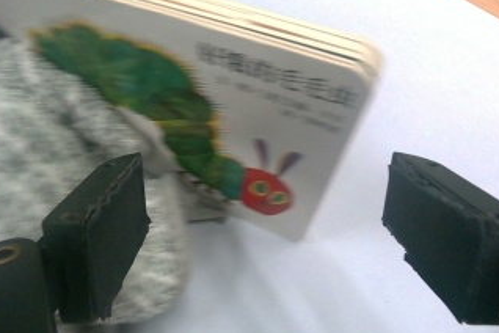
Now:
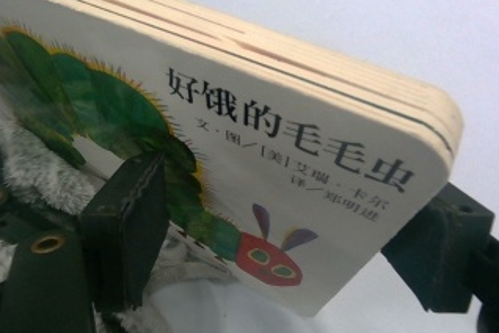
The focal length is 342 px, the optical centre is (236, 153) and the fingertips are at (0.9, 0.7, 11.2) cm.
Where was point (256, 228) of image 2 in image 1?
[257, 160]
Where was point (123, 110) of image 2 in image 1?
[158, 78]
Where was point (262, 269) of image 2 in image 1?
[261, 200]
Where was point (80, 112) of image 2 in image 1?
[122, 84]
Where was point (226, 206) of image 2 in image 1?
[236, 145]
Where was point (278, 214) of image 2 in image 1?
[273, 143]
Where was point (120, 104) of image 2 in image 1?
[156, 73]
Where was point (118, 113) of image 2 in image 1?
[153, 81]
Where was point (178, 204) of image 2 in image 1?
[195, 154]
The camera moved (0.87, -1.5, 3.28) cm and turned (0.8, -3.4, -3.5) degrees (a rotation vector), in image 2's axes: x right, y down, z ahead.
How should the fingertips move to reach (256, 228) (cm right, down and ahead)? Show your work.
Same point in image 1: (257, 160)
Lens distortion: small
With the camera's turn undone = (257, 160) rotated by (-0.8, 3.4, 3.5) degrees = (277, 167)
Disparity in y = 167 − 228 = -61 px
Pixels from centre = 167 − 153 = 14 px
Depth = (focal length × move down − pixels from centre × move ahead) / disparity = (342 × (-1.5) − 14 × 3.28) / (-61) = (-513 − 45.92) / (-61) = -558.92 / (-61) = 9.2 cm
Right of the camera = (x − centre x) × depth / focal length = (256 − 236) × 9.2 / 342 = 0.5 cm
Down from the camera = (y − centre y) × depth / focal length = (228 − 153) × 9.2 / 342 = 2.0 cm
From the fingertips = (right, down, depth) − fingertips = (0.5, 2.0, 9.2) − (0.9, 0.7, 11.2) = (-0.4, 1.3, -2.0) cm
Between the fingers? yes
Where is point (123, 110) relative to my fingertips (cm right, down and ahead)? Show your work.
Same point in image 1: (158, 78)
Lens distortion: small
With the camera's turn undone = (158, 78) rotated by (-0.8, 3.4, 3.5) degrees = (184, 80)
Disparity in x = 184 − 123 = 61 px
Pixels from centre = 184 − 236 = -52 px
Depth = (focal length × move right − pixels from centre × move ahead) / disparity = (342 × 0.87 − (-52) × 3.28) / 61 = (297.54 − (-170.56)) / 61 = 468.1 / 61 = 7.7 cm
Right of the camera = (x − centre x) × depth / focal length = (123 − 236) × 7.7 / 342 = -2.5 cm
Down from the camera = (y − centre y) × depth / focal length = (110 − 153) × 7.7 / 342 = -1.0 cm
From the fingertips = (right, down, depth) − fingertips = (-2.5, -1.0, 7.7) − (0.9, 0.7, 11.2) = (-3.4, -1.7, -3.5) cm
Between the fingers? no
